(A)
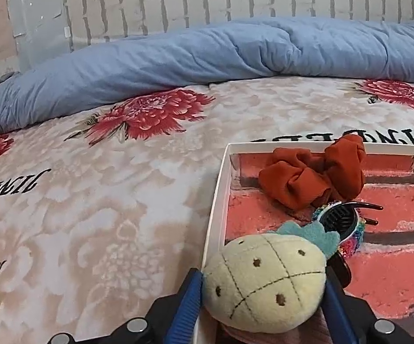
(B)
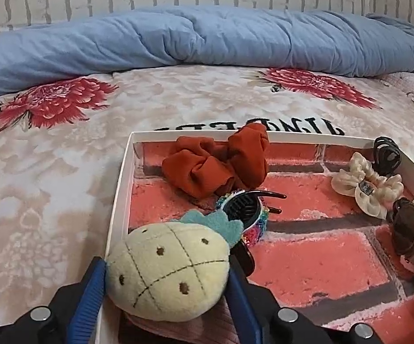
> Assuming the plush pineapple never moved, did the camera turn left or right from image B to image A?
Left.
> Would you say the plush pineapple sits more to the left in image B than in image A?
Yes.
